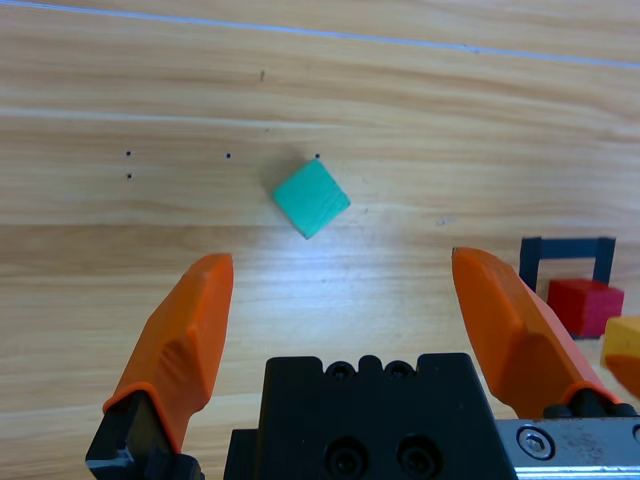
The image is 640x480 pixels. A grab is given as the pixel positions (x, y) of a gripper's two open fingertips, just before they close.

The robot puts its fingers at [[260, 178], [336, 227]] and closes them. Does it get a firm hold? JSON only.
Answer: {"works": true}

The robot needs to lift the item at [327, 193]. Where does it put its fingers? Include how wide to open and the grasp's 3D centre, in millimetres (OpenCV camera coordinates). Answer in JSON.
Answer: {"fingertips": [[273, 224], [337, 170]], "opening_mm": 63, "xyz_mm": [-10, -35, 296]}

